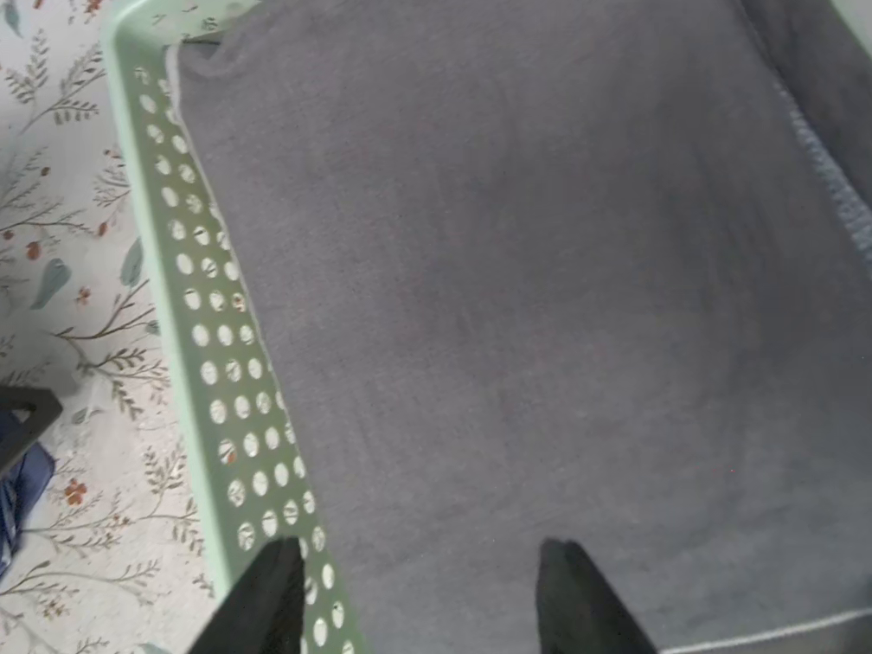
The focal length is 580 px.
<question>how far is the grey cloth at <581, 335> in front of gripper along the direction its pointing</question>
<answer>It's 0.098m.</answer>
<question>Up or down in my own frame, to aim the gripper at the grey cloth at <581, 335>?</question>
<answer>It's down.</answer>
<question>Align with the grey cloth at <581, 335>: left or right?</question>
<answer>The answer is right.</answer>
